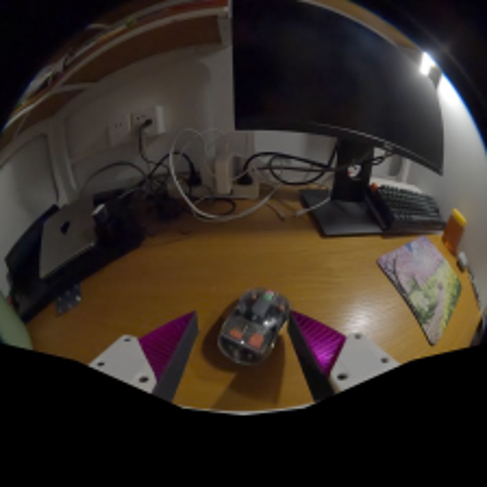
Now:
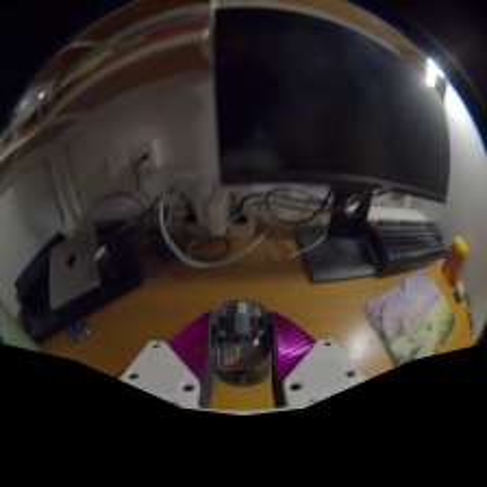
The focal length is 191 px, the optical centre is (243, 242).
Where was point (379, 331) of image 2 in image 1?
[396, 283]
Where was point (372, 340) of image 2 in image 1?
[391, 292]
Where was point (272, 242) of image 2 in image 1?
[277, 202]
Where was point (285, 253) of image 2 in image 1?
[292, 211]
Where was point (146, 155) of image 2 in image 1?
[150, 120]
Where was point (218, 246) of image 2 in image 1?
[223, 206]
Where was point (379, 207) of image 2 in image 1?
[379, 178]
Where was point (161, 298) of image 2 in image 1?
[164, 255]
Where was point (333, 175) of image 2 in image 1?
[341, 127]
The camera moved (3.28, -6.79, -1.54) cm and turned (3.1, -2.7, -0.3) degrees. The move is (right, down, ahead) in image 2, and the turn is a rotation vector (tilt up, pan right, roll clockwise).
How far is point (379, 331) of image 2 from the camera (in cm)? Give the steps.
In image 1: (396, 283)
Lens distortion: too large to triangulate
Depth ≈ 23.2 cm
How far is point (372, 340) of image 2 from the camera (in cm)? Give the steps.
In image 1: (391, 292)
Lens distortion: too large to triangulate
Depth ≈ 22.4 cm
